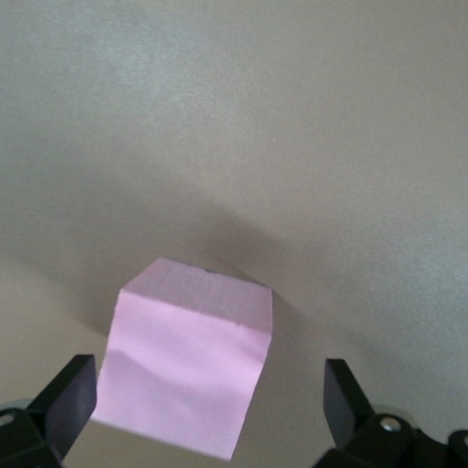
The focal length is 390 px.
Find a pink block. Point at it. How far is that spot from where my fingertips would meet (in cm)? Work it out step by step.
Where the fingertips would meet: at (210, 378), depth ≈ 16.4 cm
Pink block: at (190, 334), depth ≈ 15.3 cm
Forward = object depth − fingertip depth = 15.3 − 16.4 = -1.1 cm
Right of the fingertips ≈ -0.7 cm
Down from the fingertips ≈ -2.1 cm
Distance = √(forward² + right² + down²) = √((-1.1)² + (-0.7)² + (-2.1)²) = 2.5 cm
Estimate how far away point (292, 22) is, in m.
0.187
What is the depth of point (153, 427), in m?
0.161
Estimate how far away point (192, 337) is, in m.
0.153
